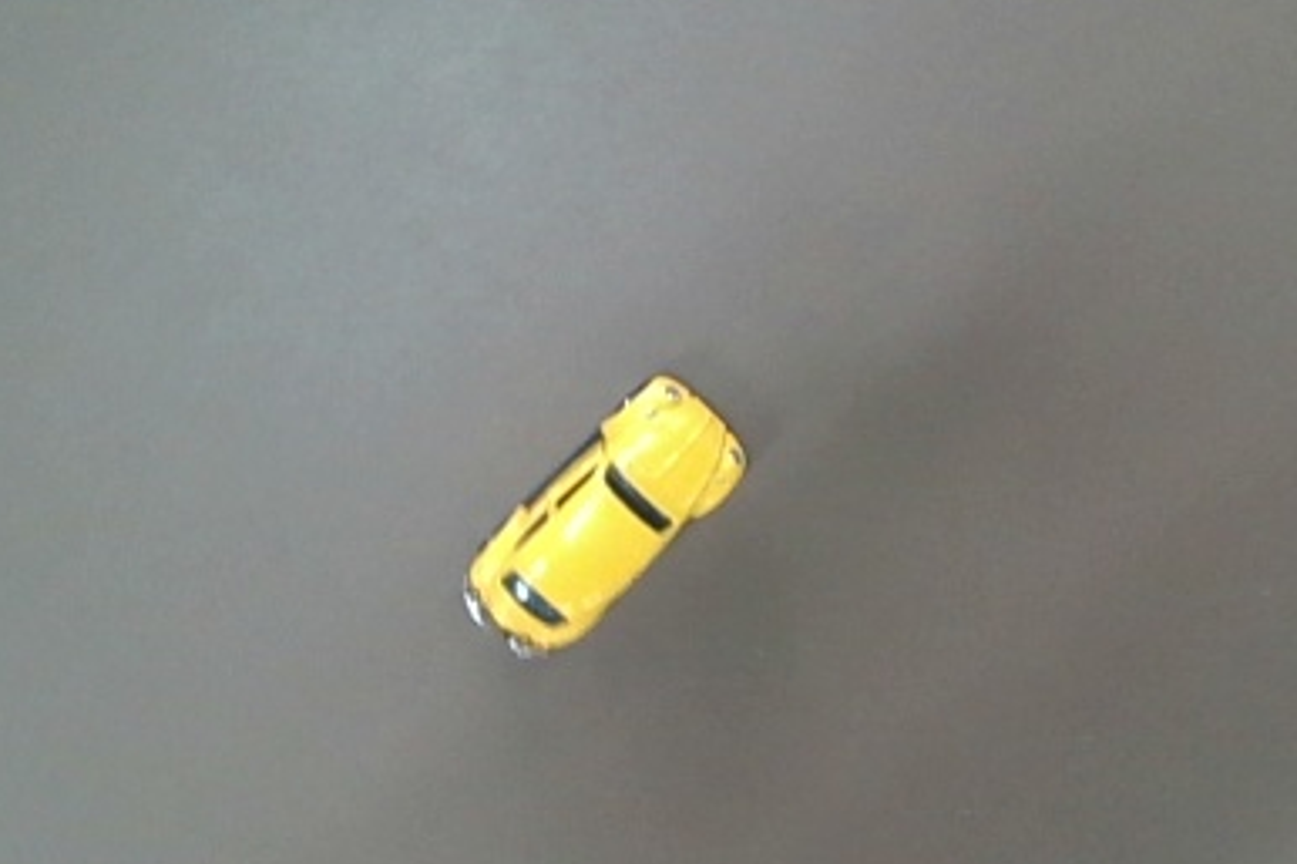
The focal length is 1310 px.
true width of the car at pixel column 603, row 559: 2 in.
